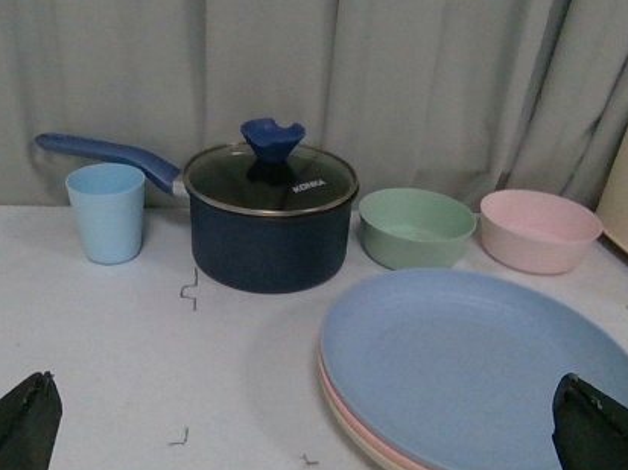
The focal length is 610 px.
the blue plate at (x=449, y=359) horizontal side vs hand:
right
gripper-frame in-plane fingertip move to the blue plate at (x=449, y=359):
right 15.8 cm, down 24.4 cm
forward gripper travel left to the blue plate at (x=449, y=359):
29.4 cm
